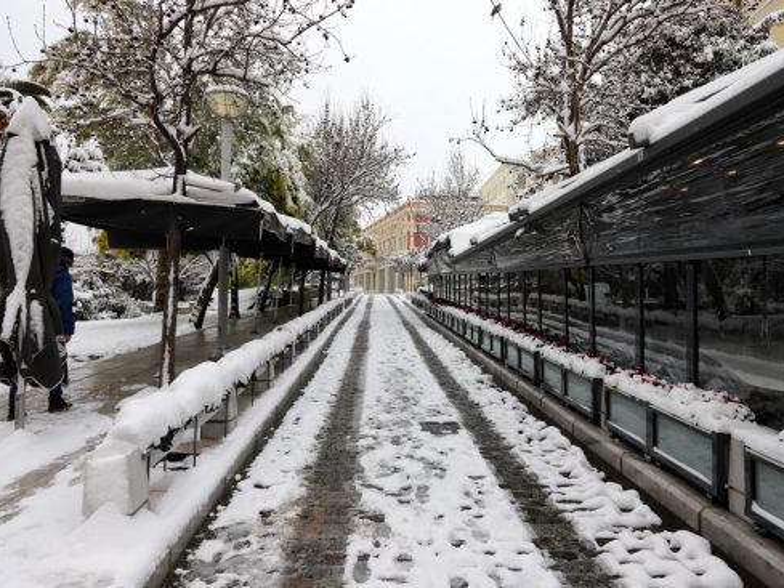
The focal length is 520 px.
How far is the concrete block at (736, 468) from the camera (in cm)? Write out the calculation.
Opposite edges: (737, 438), (736, 490)
Physical span ~ 36.9 cm
Span in the image = sqrt((737 - 736)**2 + (490 - 438)**2) = 52 px
Distance = focal length * physical span / span in the image = 520 * 36.9 / 52 = 369.0 cm
